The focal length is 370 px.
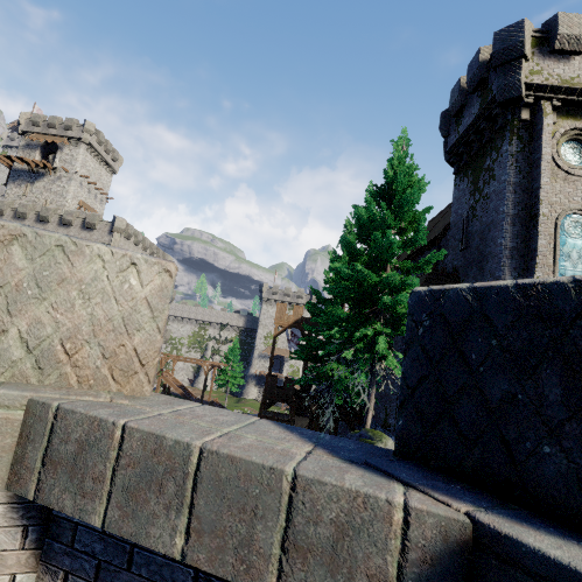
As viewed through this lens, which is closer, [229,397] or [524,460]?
[524,460]

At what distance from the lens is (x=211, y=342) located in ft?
254

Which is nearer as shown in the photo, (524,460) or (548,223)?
(524,460)

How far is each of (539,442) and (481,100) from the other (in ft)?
76.5

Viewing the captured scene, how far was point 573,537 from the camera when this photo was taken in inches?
56.7

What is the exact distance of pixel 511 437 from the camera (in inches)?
69.0

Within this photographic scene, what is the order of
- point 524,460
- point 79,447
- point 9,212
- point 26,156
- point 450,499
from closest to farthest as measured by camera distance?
point 450,499 < point 524,460 < point 79,447 < point 9,212 < point 26,156

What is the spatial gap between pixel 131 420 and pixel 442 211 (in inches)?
1378

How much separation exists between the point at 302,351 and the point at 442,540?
1992 cm

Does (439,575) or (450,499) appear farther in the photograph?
(450,499)

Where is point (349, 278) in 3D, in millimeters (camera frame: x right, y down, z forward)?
(2433, -566, 16297)

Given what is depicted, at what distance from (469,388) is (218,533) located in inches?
53.9

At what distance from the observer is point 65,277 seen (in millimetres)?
2373

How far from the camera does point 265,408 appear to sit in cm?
3995

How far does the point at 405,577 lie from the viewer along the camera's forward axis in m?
1.47

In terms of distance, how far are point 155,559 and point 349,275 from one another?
45.4ft

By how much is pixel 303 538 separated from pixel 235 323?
77.1 meters

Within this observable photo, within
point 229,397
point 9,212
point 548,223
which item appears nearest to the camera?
point 548,223

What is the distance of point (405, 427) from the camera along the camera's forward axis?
2229 millimetres

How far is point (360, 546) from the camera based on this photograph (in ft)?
4.99

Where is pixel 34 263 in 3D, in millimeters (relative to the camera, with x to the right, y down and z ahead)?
(-1666, -181, 2282)

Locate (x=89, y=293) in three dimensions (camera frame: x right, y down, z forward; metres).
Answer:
(-1.38, 0.02, 2.44)

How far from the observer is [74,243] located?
2.41 metres
